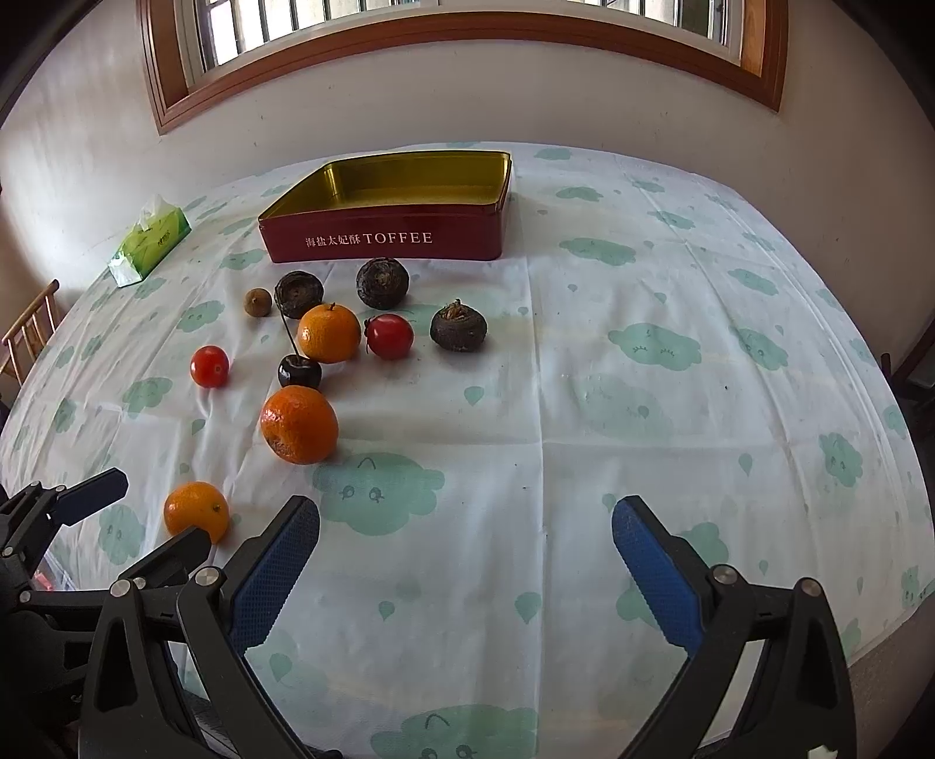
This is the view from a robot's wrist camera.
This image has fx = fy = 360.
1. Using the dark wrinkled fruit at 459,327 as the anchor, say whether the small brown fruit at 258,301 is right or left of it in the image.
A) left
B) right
A
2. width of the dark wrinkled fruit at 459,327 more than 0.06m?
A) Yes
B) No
B
